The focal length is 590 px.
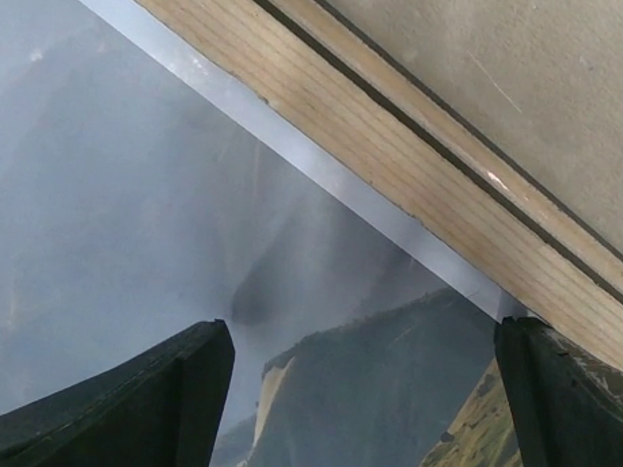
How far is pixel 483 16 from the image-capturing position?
0.390 ft

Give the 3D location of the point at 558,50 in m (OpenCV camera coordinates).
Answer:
(0.053, -0.039, 0.118)

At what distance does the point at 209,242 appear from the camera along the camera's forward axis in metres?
0.156

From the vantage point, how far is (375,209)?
14.0 centimetres

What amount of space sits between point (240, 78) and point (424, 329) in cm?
7.7

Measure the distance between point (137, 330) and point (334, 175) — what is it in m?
0.077

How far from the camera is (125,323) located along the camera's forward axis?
0.174 m

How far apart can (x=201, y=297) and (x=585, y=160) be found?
0.105 meters

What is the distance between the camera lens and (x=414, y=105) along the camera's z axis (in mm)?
127

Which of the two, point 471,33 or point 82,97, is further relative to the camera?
point 82,97

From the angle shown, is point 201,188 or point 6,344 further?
point 6,344

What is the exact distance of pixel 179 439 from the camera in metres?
0.119

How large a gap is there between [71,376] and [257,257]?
76mm

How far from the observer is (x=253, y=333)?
0.165 meters

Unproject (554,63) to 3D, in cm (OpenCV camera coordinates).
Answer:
(5.2, -3.7, 11.9)

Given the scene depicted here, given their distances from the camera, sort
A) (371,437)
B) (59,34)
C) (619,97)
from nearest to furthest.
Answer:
(619,97)
(59,34)
(371,437)

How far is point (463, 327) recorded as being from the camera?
14.9cm

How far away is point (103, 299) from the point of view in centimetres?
17.1

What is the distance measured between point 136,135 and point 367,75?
2.31 inches

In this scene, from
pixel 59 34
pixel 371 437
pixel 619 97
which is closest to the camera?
pixel 619 97

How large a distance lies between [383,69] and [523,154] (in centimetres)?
3.7

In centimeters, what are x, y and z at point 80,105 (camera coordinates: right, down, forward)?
(-5.4, -3.0, 14.7)

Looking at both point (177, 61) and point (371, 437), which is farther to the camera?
point (371, 437)
